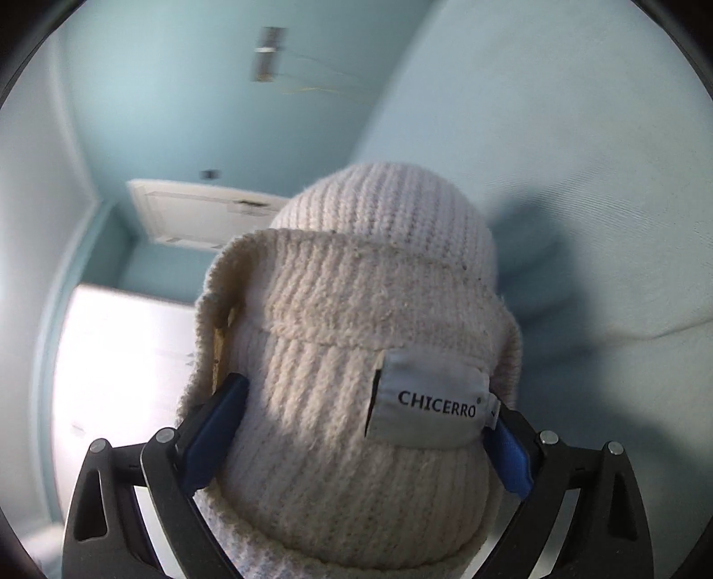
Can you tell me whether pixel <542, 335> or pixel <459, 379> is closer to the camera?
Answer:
pixel <459, 379>
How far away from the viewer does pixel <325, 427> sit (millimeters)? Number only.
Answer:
87
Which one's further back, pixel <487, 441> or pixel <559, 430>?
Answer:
pixel <559, 430>
